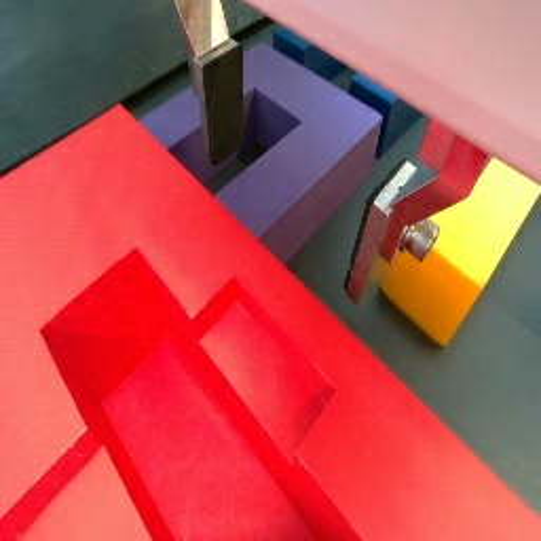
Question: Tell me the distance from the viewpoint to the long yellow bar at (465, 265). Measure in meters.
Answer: 0.126 m.

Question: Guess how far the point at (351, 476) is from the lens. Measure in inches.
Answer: 3.1 in.

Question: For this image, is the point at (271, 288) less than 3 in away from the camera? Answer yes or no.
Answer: No.

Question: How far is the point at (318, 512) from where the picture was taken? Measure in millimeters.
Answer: 92 mm.

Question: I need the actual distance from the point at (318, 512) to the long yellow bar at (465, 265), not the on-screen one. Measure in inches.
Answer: 3.5 in.

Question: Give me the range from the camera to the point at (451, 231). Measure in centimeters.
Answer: 13.4 cm.

